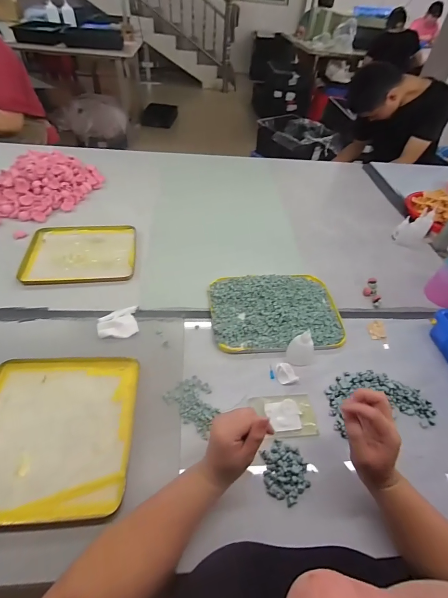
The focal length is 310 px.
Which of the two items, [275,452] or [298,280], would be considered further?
[298,280]

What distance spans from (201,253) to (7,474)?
26.93 inches

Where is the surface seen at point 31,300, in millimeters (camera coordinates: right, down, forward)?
(-414, 4, 655)

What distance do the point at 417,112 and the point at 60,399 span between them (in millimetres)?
1663

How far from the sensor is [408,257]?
2.792 feet

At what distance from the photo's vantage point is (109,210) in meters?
0.94

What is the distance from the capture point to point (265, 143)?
244.3 centimetres

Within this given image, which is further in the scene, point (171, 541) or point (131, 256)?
point (131, 256)

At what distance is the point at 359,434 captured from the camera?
37.9 cm

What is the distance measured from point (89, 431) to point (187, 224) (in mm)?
711

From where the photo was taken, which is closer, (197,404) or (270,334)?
(197,404)

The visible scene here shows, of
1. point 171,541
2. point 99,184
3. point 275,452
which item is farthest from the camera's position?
point 99,184

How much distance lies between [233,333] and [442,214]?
0.81 m

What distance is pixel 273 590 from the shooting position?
13.95 inches

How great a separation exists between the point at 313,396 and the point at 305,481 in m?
0.14

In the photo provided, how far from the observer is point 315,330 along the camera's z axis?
2.068 ft

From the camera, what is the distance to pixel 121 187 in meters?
1.01

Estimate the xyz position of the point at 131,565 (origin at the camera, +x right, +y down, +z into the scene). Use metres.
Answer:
(-0.100, 0.288, 0.330)

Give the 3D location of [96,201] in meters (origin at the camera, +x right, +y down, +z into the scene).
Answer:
(-0.392, -0.297, 0.934)

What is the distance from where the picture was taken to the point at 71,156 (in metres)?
1.02

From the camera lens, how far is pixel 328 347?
2.004ft

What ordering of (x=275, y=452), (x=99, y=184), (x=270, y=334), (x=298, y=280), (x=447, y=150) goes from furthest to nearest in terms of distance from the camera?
1. (x=447, y=150)
2. (x=99, y=184)
3. (x=298, y=280)
4. (x=270, y=334)
5. (x=275, y=452)

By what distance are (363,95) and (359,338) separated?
1.24 m
